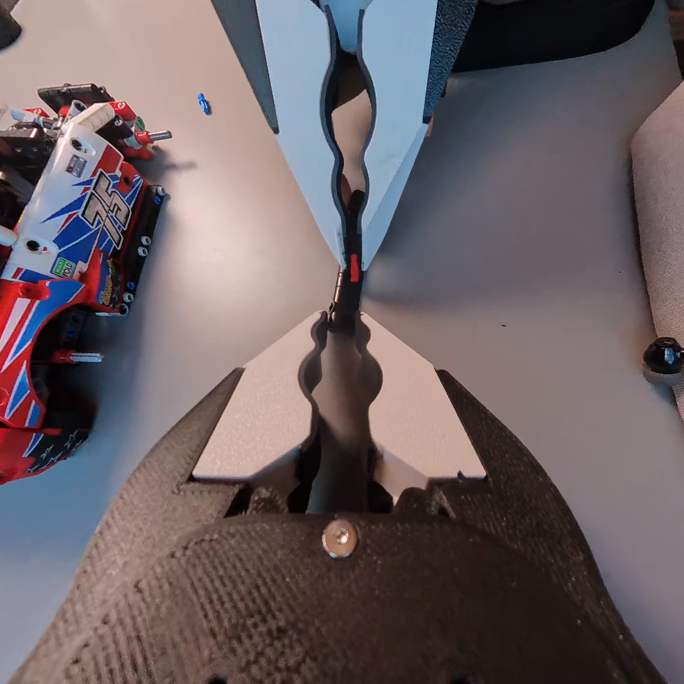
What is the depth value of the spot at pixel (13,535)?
14.3 cm
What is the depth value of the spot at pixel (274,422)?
7.6 cm
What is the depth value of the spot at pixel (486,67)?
20.0 cm
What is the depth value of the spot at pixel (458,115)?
19.2 cm
